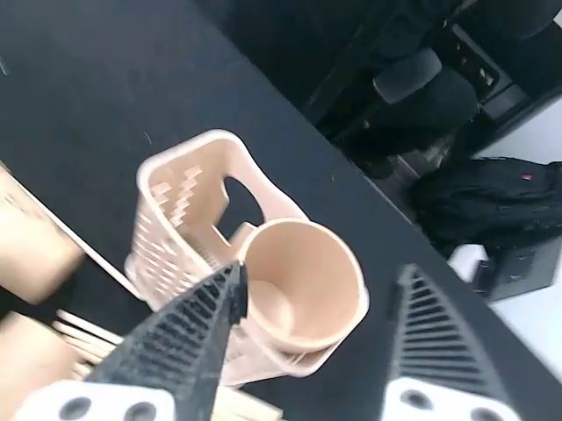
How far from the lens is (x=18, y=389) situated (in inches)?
9.61

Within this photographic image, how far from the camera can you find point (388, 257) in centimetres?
46.3

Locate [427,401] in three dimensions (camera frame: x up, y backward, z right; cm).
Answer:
(-3.7, -7.6, 2.9)

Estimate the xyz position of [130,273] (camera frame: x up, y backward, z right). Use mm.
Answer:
(-57, -338, -123)

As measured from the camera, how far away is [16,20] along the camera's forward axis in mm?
413

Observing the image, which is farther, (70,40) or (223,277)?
(70,40)

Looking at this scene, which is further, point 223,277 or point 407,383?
point 223,277

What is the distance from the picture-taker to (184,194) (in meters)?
0.28

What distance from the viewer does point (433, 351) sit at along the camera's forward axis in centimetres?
8.9

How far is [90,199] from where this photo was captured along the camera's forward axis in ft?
1.18

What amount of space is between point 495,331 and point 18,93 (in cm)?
57.1

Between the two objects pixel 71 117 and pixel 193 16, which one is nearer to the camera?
pixel 71 117

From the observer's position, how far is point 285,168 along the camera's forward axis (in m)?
0.46

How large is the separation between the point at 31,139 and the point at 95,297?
0.16m

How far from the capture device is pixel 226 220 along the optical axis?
404 mm

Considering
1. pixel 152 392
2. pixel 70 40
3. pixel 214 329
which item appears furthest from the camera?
pixel 70 40

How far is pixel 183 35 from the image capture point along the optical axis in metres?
0.49

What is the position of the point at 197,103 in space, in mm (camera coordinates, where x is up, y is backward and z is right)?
(115, -454, -89)

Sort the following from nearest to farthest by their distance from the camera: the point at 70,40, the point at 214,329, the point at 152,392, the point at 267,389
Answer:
the point at 152,392 → the point at 214,329 → the point at 267,389 → the point at 70,40

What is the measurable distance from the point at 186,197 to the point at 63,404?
8.78 inches

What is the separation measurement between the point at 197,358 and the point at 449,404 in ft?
0.17

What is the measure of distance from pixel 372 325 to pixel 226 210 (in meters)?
0.19

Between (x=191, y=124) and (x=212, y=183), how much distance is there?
16.8 centimetres
